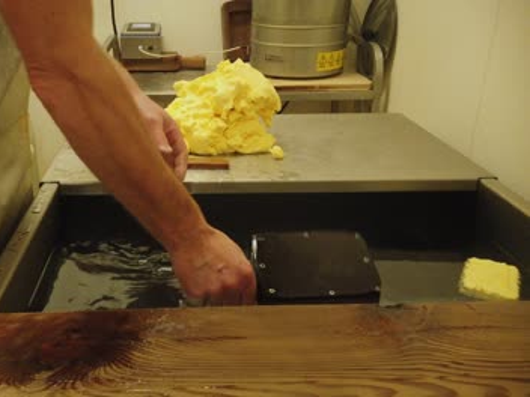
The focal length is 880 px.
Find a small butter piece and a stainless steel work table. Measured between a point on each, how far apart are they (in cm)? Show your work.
Small butter piece: at (490, 280), depth ≈ 123.8 cm
Stainless steel work table: at (321, 160), depth ≈ 150.1 cm
Difference in the image plane ≈ 26.5 cm
Depth difference = 150.1 - 123.8 = 26.3 cm
Straight-line distance = √(difference in the image plane² + depth difference²) = √(26.5² + 26.3²) = 37.3 cm
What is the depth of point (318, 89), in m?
2.08
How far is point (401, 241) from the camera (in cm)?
144.2
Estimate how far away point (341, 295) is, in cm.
110.4
